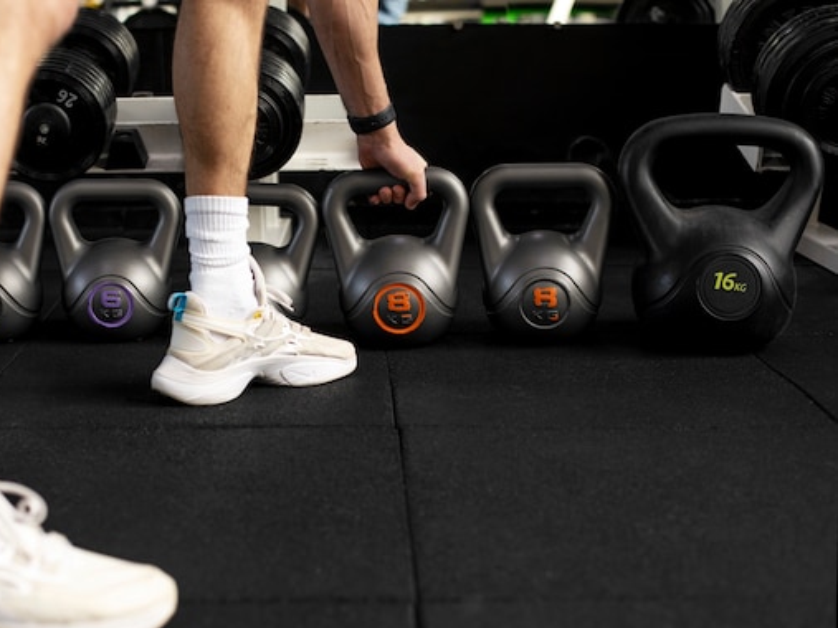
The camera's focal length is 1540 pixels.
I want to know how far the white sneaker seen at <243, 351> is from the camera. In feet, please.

Depth: 6.1 feet.

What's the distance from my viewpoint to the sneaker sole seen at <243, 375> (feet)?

That's 6.2 feet.

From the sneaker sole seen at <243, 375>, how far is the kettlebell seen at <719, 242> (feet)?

I'd say 2.1 feet.

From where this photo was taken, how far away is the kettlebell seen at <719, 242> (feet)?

About 6.6 feet from the camera.

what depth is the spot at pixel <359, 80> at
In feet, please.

Maybe 6.4 feet.

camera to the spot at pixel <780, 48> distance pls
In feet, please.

I'd say 7.9 feet.

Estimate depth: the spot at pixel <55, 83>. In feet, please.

Roughly 7.6 feet from the viewpoint.

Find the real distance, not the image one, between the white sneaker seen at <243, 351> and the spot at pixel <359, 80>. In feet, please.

It comes to 1.3 feet.

